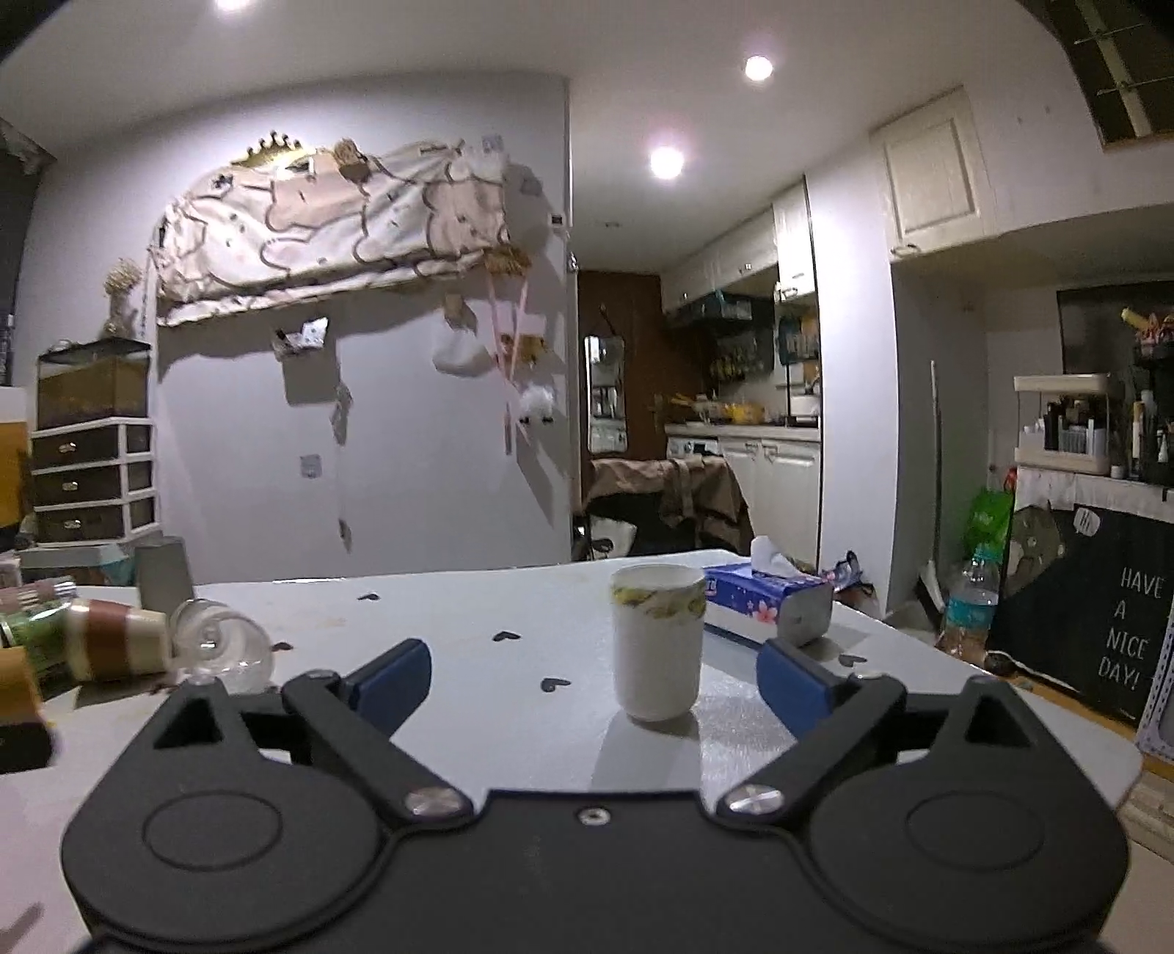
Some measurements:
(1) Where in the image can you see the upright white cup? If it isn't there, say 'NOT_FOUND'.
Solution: (x=656, y=641)
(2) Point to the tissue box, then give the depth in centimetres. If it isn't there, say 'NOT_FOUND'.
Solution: (x=763, y=591), 46 cm
